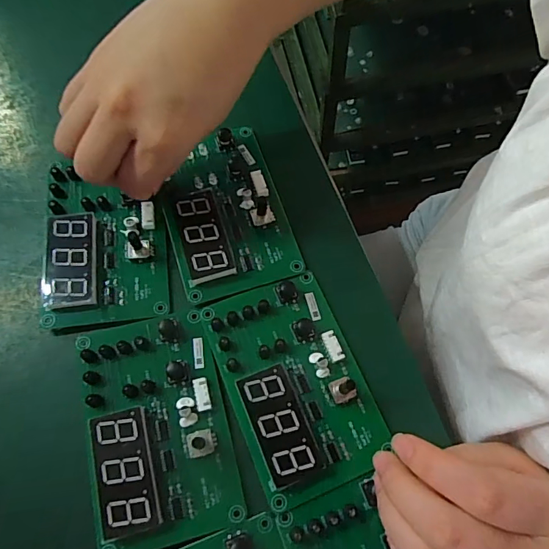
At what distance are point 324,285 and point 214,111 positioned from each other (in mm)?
142

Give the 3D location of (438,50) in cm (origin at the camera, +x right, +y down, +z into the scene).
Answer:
(23.9, -32.5, 64.4)

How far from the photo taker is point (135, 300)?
0.275m

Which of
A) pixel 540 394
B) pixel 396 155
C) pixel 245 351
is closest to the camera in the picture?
pixel 540 394

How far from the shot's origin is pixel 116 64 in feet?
0.727

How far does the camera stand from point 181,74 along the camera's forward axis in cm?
22.0

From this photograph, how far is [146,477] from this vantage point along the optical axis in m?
0.231

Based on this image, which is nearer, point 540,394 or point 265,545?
point 540,394

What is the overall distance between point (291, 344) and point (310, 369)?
18 millimetres

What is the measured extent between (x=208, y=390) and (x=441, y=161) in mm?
759

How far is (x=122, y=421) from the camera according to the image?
24.0 centimetres

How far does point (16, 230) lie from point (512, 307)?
301mm

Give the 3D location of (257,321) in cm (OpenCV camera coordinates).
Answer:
(-1.0, 2.9, 27.2)

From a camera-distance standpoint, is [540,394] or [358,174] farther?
[358,174]

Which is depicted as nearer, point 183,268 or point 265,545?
point 265,545

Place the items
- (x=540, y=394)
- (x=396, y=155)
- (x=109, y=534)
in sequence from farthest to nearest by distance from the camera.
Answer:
(x=396, y=155), (x=109, y=534), (x=540, y=394)

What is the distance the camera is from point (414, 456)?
0.198m

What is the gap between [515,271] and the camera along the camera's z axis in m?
0.201

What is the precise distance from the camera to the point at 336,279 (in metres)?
0.320

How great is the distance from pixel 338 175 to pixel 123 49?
658 mm

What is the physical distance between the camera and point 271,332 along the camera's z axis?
26.9cm

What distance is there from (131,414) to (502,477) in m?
0.181

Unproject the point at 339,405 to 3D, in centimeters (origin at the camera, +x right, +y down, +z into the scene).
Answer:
(3.7, 7.5, 25.4)
